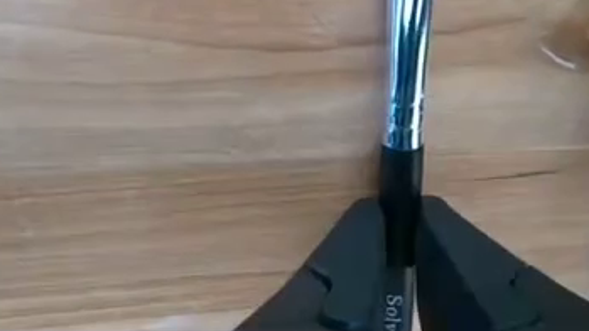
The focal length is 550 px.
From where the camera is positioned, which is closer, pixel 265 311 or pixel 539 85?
pixel 265 311

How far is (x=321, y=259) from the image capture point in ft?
0.254

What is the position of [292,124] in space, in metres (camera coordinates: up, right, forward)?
(0.006, 0.000, 0.084)

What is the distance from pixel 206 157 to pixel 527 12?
5.4cm

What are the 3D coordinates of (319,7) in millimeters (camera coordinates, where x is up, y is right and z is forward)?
(23, 4, 77)

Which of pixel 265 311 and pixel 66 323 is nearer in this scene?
pixel 265 311

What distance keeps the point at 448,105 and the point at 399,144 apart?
0.41 inches

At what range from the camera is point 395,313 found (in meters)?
0.097

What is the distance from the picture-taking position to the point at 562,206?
0.099 metres

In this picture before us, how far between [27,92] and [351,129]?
0.155ft

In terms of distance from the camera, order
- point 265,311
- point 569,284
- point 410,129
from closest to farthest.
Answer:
point 265,311 → point 410,129 → point 569,284

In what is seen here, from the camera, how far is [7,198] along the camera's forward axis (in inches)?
3.42

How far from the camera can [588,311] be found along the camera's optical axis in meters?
0.062

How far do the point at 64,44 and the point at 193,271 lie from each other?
40 mm

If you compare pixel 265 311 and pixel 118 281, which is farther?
pixel 118 281

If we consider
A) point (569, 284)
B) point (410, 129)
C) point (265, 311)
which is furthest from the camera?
point (569, 284)

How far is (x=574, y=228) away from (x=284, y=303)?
6.5cm

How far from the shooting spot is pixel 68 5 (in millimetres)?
77

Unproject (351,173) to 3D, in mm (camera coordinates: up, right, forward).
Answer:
(-1, 9, 88)

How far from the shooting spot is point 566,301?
0.064 metres

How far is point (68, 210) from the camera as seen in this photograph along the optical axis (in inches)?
3.48

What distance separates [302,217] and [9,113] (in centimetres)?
4.6

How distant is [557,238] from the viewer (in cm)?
10.2
